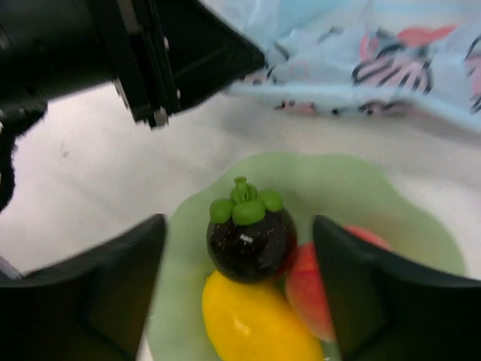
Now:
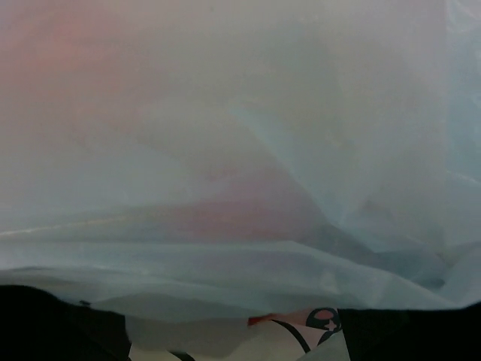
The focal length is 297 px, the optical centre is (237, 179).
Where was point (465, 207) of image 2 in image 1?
out of view
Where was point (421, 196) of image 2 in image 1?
out of view
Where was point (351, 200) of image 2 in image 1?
out of view
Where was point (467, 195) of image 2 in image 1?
out of view
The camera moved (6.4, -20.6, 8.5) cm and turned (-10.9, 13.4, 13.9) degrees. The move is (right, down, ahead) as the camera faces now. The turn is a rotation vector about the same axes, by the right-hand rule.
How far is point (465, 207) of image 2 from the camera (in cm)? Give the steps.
In image 1: out of view, so can't triangulate
Depth: about 19.6 cm
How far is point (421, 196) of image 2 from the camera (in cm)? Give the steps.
In image 1: out of view, so can't triangulate
Depth: about 19.9 cm
